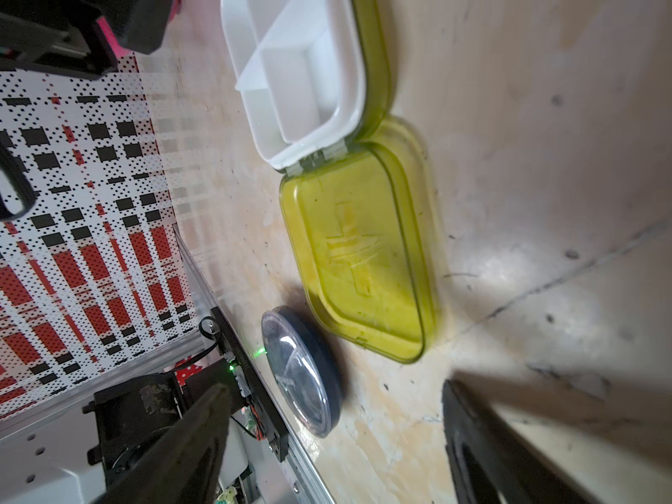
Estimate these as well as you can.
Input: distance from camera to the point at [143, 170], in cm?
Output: About 45.6 cm
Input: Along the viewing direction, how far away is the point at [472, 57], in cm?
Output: About 6.3 cm
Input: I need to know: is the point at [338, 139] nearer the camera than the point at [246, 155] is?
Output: Yes
